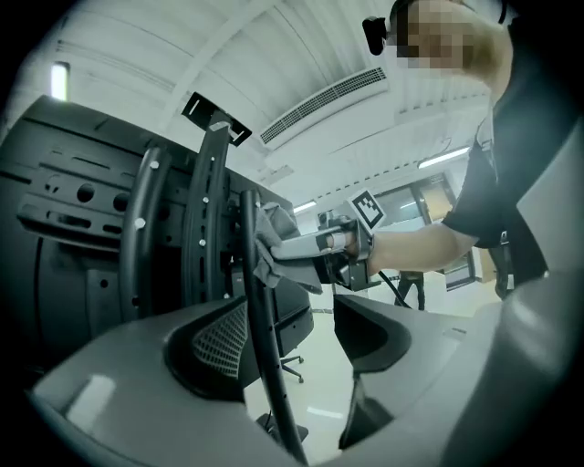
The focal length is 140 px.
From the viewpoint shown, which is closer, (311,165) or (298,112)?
(298,112)

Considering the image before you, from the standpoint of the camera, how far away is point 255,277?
27.2cm

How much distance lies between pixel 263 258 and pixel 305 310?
544 mm

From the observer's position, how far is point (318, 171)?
2552 mm

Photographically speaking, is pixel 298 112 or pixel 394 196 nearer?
pixel 298 112

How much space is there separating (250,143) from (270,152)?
1.179 ft

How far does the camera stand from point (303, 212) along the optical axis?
13.743 feet

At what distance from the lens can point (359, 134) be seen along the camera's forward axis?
137.0 cm

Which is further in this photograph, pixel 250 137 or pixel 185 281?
pixel 250 137

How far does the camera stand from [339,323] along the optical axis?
78mm

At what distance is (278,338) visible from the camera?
1.279 feet

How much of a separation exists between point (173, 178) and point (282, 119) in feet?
4.50

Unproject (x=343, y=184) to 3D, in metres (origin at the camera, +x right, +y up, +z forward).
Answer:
(1.308, 1.143, 3.193)

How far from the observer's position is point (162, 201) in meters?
0.19

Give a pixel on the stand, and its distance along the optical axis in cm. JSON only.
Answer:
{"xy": [259, 337], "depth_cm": 23.8}

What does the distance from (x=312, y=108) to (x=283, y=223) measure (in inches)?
57.58

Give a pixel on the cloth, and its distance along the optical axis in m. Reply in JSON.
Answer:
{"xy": [266, 239], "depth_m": 0.161}

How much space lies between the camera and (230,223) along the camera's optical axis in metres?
0.31

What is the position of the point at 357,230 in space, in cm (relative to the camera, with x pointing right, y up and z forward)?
(9.3, 0.1, 18.2)
